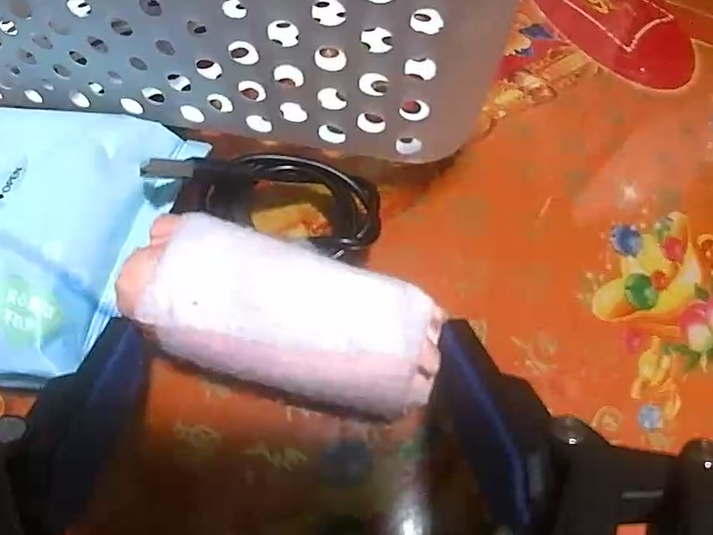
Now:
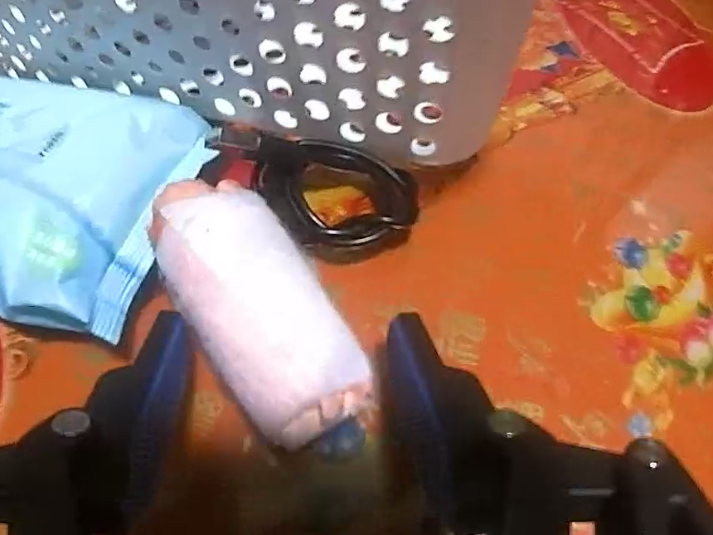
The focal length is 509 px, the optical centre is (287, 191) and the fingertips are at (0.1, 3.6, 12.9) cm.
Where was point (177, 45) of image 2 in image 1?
[138, 50]
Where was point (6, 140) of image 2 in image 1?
out of view
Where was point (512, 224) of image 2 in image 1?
[503, 219]
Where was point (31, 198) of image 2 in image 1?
out of view
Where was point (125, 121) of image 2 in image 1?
[88, 149]
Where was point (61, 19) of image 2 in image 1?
[11, 29]
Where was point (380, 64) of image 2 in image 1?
[362, 59]
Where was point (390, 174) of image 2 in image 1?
[348, 183]
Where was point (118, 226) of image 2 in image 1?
[96, 270]
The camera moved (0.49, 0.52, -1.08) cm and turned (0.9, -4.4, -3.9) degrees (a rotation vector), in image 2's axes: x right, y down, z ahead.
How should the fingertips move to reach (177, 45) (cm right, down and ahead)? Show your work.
Match in image 1: (138, 50)
Lens distortion: too large to triangulate
Depth ≈ 15.3 cm
Right of the camera ≈ -3.5 cm
Down from the camera ≈ -4.6 cm
Offset = (right, down, depth) − fingertips = (-3.5, -4.6, 15.3) − (0.1, 3.6, 12.9) = (-3.6, -8.2, 2.4) cm
Between the fingers? no
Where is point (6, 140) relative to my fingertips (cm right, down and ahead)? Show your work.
Match in image 1: out of view, so can't triangulate
Depth ≈ 15.5 cm
Right of the camera ≈ -9.6 cm
Down from the camera ≈ -1.7 cm
Offset = (right, down, depth) − fingertips = (-9.6, -1.7, 15.5) − (0.1, 3.6, 12.9) = (-9.7, -5.3, 2.6) cm
Between the fingers? no
